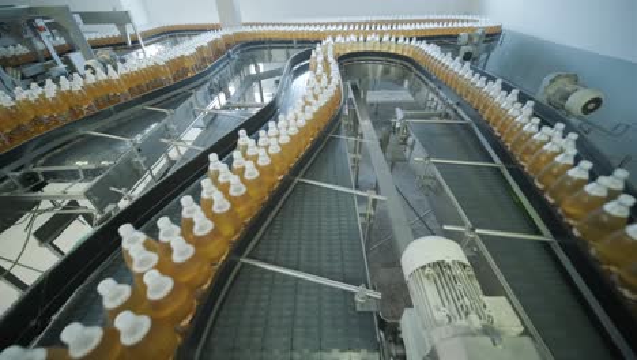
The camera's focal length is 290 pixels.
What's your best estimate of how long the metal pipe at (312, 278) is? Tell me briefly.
around 322 millimeters
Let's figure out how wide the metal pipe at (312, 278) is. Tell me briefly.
Around 15 millimeters across.
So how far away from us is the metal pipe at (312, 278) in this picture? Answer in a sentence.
I'd estimate 645 millimeters.
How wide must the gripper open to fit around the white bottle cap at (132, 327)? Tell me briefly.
Approximately 45 millimeters.
